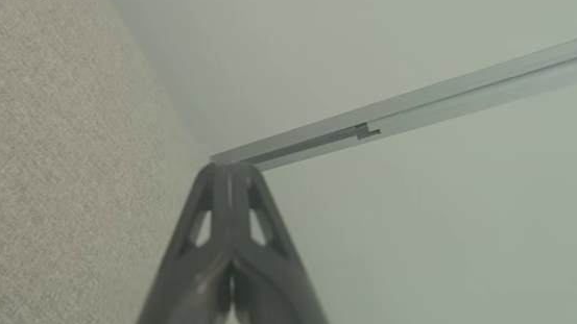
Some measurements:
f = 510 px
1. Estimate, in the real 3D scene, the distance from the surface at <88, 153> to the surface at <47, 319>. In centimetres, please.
8.7 centimetres
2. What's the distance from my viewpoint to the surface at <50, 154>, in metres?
0.235 metres
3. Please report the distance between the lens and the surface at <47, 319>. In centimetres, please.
21.1 centimetres
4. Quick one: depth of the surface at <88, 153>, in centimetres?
26.3 centimetres
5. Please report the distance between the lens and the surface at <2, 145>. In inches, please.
8.2 inches
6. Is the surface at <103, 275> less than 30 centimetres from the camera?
Yes
